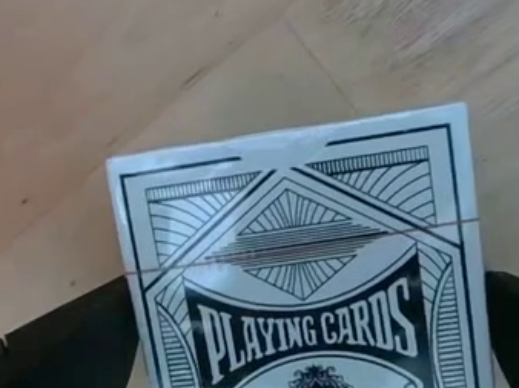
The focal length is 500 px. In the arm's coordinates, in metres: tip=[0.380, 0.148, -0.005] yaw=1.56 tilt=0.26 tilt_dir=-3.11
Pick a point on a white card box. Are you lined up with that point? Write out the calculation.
White card box: pixel (309, 304)
Going straight down, the gripper lands at: (309, 289)
Offset right in the picture ≈ -0.001 m
Offset up in the picture ≈ 0.003 m
Picture right, in the arm's axes = (cos(yaw), sin(yaw)) = (cos(1.56), sin(1.56)) = (0.011, 1.000)
Picture up, in the arm's axes = (-sin(yaw), cos(yaw)) = (-1.000, 0.011)
Move = offset right * picture right + offset up * picture up = -0.001 * (0.011, 1.000) + 0.003 * (-1.000, 0.011) = (-0.003, -0.001) m
New position = tip + move = (0.380, 0.148) + (-0.003, -0.001) = (0.377, 0.147) m
Distance to move = sqrt((-0.003)^2 + (-0.001)^2) = 0.003 m
Lined up (within 0.02 m)? 0.003 < 0.02, so yes
